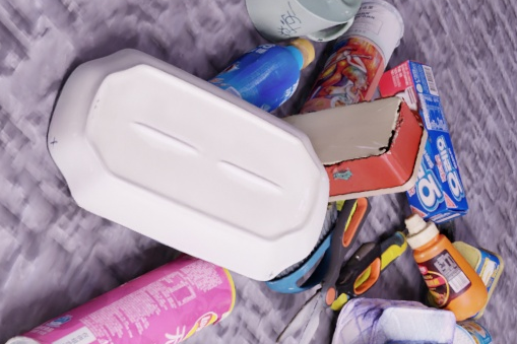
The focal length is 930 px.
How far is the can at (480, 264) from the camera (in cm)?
127.7
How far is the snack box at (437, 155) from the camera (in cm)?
120.9
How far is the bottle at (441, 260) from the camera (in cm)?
118.6
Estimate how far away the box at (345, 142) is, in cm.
97.7
